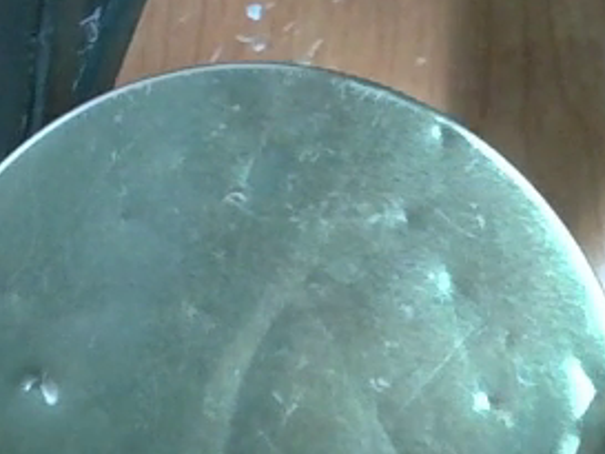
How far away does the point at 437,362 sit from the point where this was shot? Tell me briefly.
Roughly 0.096 m.
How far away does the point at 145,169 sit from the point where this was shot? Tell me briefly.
Roughly 0.097 m.
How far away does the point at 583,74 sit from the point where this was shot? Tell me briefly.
Roughly 0.164 m.
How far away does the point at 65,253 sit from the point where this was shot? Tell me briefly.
Roughly 0.097 m.
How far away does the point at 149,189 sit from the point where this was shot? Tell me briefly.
Roughly 0.097 m.
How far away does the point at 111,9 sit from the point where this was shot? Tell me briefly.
Roughly 0.129 m.
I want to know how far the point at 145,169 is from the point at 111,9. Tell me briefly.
I'd say 0.043 m.
